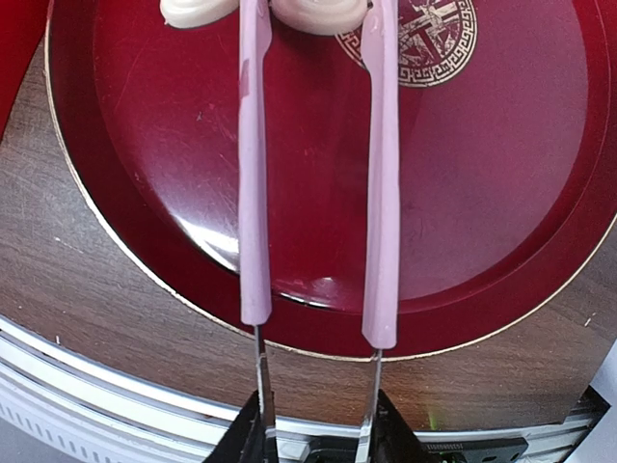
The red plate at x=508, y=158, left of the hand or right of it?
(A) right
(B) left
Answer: A
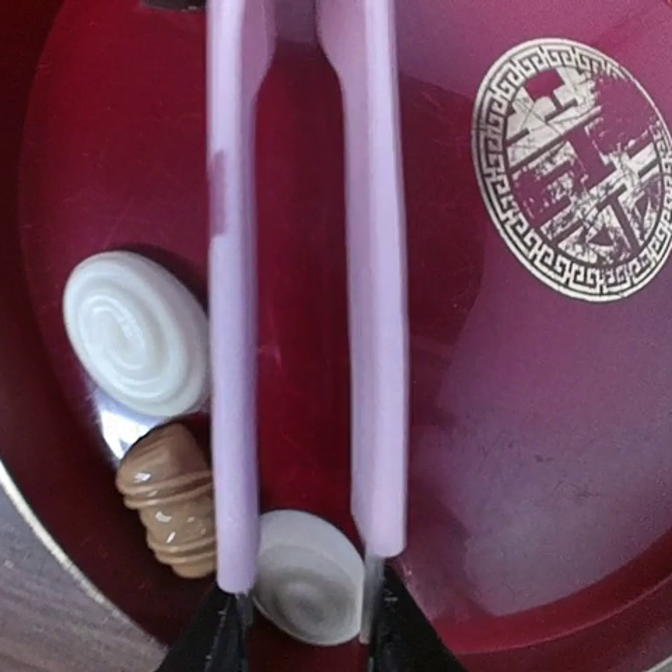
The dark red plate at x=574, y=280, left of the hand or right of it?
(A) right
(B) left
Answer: A
